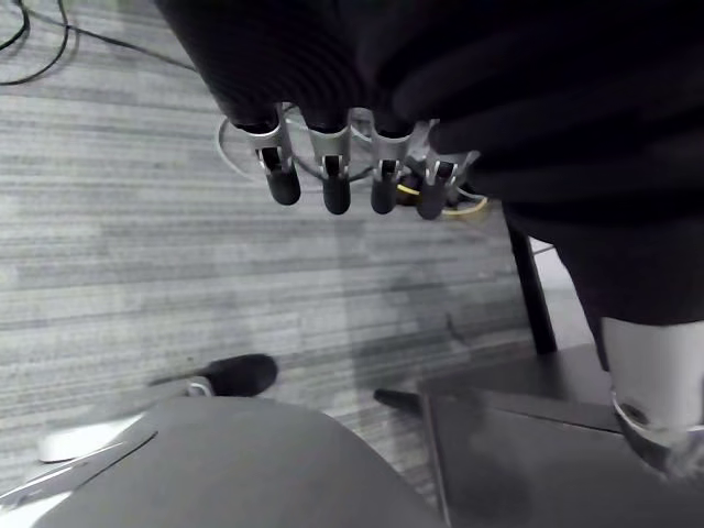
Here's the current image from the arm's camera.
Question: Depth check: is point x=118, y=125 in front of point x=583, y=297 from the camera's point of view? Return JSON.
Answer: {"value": false}

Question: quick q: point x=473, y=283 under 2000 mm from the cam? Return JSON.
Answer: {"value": true}

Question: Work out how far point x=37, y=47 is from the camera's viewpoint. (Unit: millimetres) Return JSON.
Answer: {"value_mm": 544}

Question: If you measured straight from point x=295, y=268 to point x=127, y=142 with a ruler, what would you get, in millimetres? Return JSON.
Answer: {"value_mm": 355}

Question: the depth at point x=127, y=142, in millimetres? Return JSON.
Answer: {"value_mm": 569}

